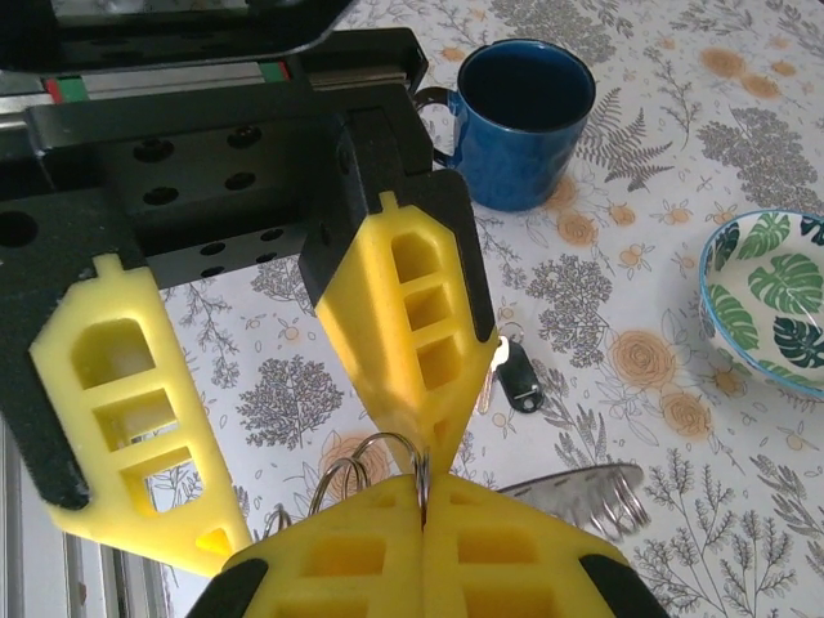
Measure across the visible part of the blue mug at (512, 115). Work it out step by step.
Physical size ≈ 10.3 cm
Endpoints: (468, 55), (559, 179)
Apparent size = sqrt((559 - 468)^2 + (179 - 55)^2) = 154 px
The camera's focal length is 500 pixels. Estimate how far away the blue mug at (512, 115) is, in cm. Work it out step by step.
Distance = focal length * physical size / apparent size = 500 * 10.3 / 154 = 33.4 cm
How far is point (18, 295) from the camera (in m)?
0.07
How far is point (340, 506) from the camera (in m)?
0.08
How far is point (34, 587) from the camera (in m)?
0.26
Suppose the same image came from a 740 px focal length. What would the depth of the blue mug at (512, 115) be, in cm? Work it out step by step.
Distance = focal length * physical size / apparent size = 740 * 10.3 / 154 = 49.5 cm
